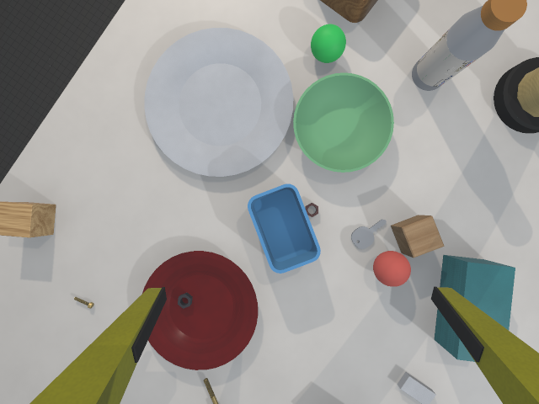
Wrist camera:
> In the gripper frame, what's the up/down move from the current aim to the bowl @ (344, 122)?
0.014 m up.
> Horizontal and vertical move so the jaws point at the nut @ (182, 303)?
0.122 m to the left, 0.200 m down.
> does the surface at (69, 204) fall within 0.2 m of gripper tips
(yes/no)
No.
> Under 0.2 m from my fingertips to the block @ (417, 236)? (yes/no)
No.
> How much reach is still needed along the approach axis to get level with the nut @ (182, 303)?
0.228 m.
